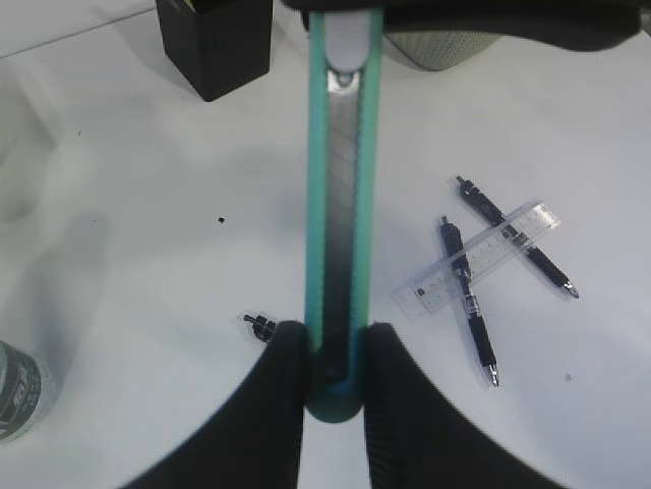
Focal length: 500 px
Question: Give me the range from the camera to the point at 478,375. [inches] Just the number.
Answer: 15.5

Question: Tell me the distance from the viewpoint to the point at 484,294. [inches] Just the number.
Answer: 16.7

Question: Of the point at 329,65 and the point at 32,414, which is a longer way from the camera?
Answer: point at 32,414

